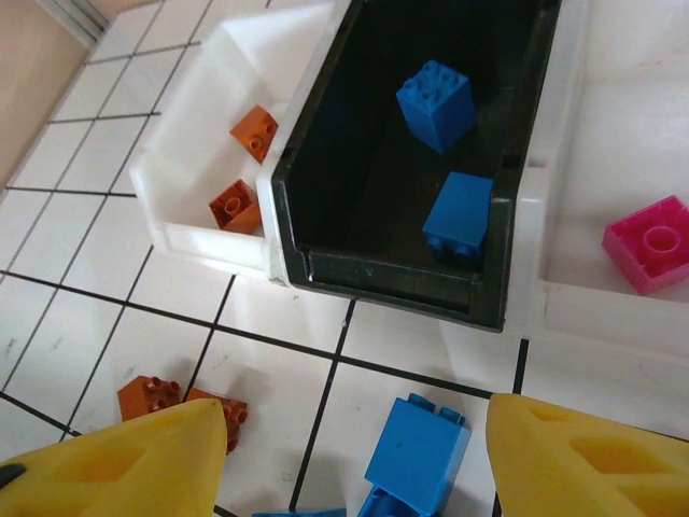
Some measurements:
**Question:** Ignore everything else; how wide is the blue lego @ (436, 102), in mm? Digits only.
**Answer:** 48

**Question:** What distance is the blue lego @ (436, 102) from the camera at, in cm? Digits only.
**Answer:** 24.7

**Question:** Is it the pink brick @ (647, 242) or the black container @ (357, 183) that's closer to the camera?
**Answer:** pink brick

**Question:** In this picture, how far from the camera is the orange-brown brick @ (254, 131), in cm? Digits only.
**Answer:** 32.0

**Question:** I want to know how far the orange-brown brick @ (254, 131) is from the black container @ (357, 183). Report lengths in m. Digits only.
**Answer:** 0.098

